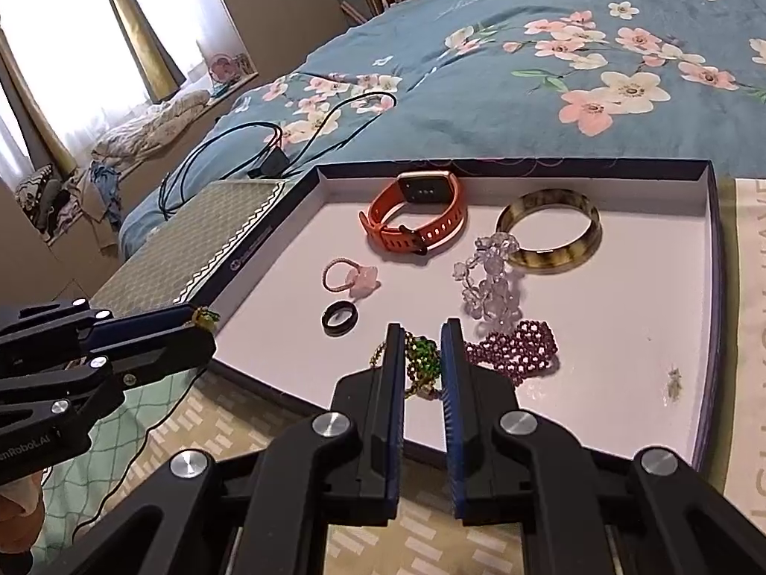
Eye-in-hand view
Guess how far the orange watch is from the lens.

12.4 inches

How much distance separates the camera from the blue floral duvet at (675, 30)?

25.6 inches

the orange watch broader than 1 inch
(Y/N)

Y

